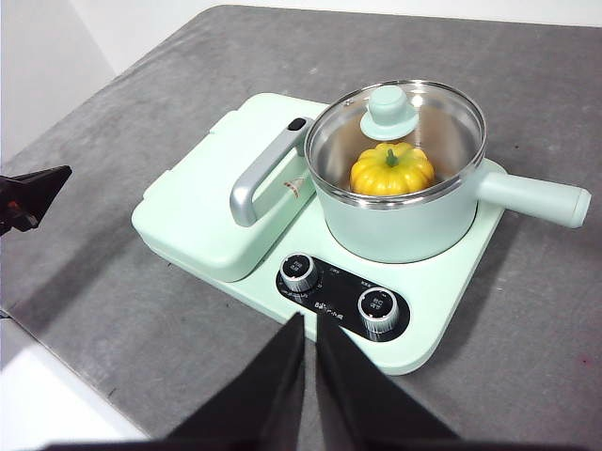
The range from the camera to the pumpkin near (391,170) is 40.3cm.
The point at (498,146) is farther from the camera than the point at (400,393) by 45.2cm.
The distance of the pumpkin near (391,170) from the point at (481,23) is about 46.6cm.
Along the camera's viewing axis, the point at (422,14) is 76.7cm out.
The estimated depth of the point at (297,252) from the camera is 43.1cm.
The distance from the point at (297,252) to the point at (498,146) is 29.6cm.
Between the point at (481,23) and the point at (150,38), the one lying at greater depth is the point at (150,38).
